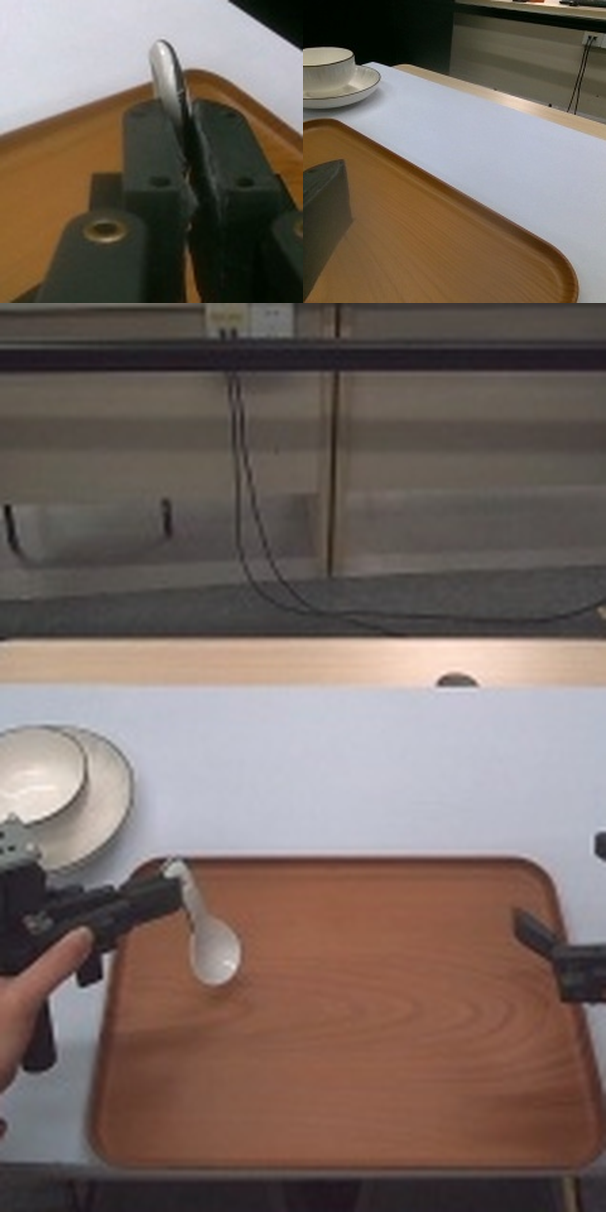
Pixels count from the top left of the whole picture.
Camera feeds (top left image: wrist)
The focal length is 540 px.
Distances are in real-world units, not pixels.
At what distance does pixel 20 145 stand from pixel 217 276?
227mm

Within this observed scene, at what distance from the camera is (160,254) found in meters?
0.081

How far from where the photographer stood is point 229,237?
0.080 metres

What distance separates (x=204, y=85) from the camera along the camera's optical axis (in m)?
0.439

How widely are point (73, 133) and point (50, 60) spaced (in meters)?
0.081

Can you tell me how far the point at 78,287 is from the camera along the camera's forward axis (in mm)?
62

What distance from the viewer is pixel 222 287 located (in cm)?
8.2

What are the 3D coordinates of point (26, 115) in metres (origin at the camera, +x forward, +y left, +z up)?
(0.323, 0.076, 0.022)

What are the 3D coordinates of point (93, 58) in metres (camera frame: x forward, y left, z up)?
(0.407, 0.045, 0.071)

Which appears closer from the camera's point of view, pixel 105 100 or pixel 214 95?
pixel 105 100

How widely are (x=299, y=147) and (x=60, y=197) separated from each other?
220 millimetres

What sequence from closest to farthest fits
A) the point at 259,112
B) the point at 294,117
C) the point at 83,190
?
the point at 83,190 → the point at 259,112 → the point at 294,117

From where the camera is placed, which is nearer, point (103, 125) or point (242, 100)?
point (103, 125)

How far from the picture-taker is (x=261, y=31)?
621mm

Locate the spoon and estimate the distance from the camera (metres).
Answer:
(167, 78), 0.118 metres

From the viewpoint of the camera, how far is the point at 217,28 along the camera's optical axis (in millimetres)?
563

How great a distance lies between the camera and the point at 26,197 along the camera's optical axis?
271 millimetres
